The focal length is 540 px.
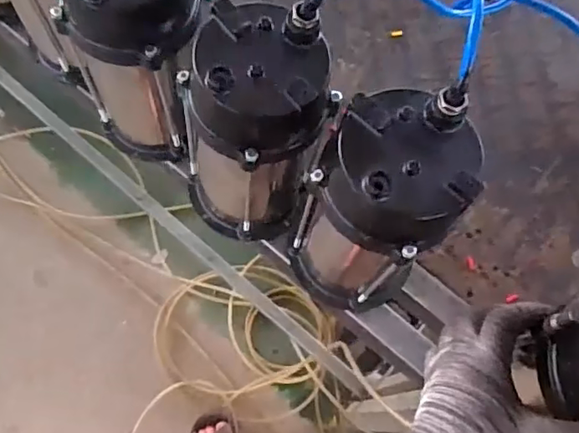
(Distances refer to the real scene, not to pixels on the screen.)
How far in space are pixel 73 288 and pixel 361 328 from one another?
92.6 centimetres

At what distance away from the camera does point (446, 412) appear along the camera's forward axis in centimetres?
39.0

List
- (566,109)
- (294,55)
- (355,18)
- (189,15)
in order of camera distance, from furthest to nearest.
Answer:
(355,18), (566,109), (189,15), (294,55)

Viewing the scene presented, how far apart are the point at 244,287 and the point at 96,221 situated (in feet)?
1.49

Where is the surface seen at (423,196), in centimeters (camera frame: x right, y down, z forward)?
(10.4, -1.6, 42.4)

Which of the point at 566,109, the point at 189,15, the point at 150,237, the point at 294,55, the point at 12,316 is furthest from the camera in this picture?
the point at 150,237

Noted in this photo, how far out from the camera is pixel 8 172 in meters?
1.43

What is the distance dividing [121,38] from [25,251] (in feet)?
3.19

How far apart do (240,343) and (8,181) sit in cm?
73.9

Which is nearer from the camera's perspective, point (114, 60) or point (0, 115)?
point (114, 60)

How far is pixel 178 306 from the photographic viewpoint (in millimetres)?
1347

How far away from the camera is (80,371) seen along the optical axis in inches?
49.38

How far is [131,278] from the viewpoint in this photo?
1375mm

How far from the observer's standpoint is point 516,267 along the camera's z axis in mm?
642

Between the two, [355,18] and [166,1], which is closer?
[166,1]

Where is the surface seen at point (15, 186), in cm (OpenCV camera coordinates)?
(-71.5, -7.8, 139.7)

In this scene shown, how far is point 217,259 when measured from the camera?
48.90 inches

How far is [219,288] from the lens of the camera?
1.38 metres

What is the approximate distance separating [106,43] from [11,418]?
3.532ft

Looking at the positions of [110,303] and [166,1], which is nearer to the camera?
[166,1]

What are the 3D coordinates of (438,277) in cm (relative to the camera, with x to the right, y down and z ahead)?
(17.3, 7.2, 63.5)

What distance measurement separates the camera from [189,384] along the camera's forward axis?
127.2cm

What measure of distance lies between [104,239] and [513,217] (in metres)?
1.04
